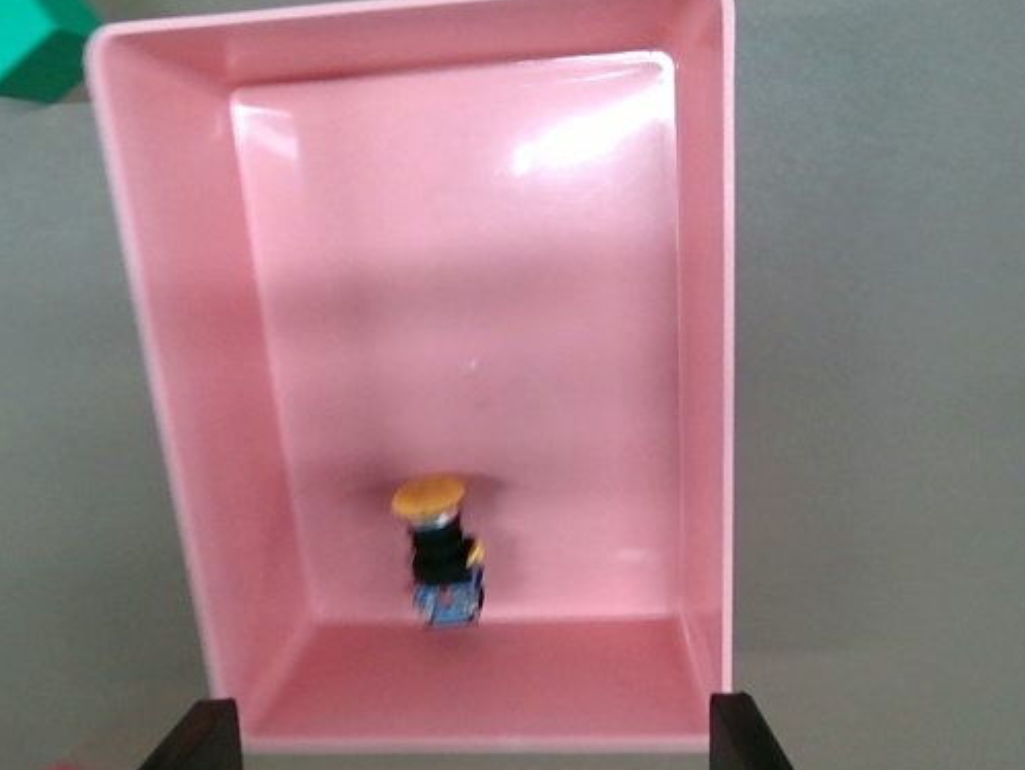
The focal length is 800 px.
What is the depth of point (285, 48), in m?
0.331
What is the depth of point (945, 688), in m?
0.455
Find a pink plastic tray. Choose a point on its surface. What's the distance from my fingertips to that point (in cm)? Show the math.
Where the fingertips would meet: at (476, 709), depth ≈ 16.4 cm
Pink plastic tray: at (430, 244), depth ≈ 40.7 cm
Ahead = object depth - fingertip depth = 40.7 - 16.4 = 24.3 cm
Right of the fingertips ≈ -3.9 cm
Down from the fingertips ≈ -14.8 cm
Distance = sqrt(ahead^2 + right^2 + down^2) = sqrt(24.3^2 + (-3.9)^2 + (-14.8)^2) = 28.7 cm
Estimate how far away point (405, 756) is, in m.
0.501
